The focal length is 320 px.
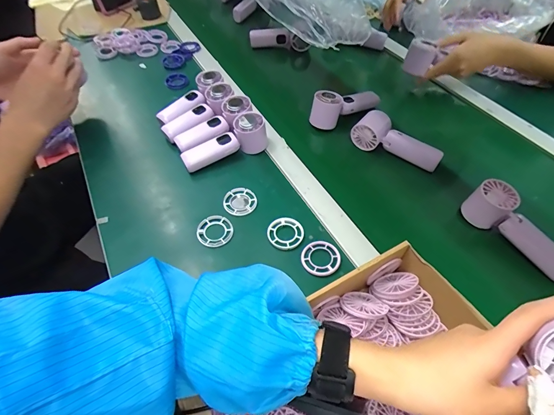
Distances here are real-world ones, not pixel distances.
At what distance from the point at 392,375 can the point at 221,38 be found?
3.346 ft

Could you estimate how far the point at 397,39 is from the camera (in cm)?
97.0

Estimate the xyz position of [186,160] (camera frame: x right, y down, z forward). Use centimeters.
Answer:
(-15.5, -8.0, 55.2)

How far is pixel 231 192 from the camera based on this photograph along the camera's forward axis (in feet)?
1.716

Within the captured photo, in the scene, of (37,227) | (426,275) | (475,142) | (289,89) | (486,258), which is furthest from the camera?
(289,89)

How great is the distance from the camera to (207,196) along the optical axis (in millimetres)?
520

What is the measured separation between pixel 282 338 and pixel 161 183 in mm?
383

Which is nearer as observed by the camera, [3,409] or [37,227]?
[3,409]

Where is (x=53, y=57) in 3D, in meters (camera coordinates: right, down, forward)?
(-0.374, -0.250, 0.540)

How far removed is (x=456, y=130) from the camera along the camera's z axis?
31.99 inches

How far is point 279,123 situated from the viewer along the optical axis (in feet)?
3.241

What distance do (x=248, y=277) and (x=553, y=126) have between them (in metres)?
0.892

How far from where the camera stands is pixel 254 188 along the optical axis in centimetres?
53.7

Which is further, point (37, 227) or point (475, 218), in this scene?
point (37, 227)

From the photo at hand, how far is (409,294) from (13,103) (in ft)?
2.115

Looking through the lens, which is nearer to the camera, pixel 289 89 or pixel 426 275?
pixel 426 275

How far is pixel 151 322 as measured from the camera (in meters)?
0.249

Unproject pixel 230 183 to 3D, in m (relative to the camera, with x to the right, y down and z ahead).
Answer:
(-0.078, -0.041, 0.538)

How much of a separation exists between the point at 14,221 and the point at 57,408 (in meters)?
0.620

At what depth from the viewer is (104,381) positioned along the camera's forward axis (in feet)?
0.738

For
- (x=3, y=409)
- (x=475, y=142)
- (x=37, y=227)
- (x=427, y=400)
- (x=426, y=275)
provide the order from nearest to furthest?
(x=3, y=409) < (x=427, y=400) < (x=426, y=275) < (x=37, y=227) < (x=475, y=142)

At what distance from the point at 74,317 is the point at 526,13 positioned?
101.0cm

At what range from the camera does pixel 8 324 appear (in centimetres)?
20.9
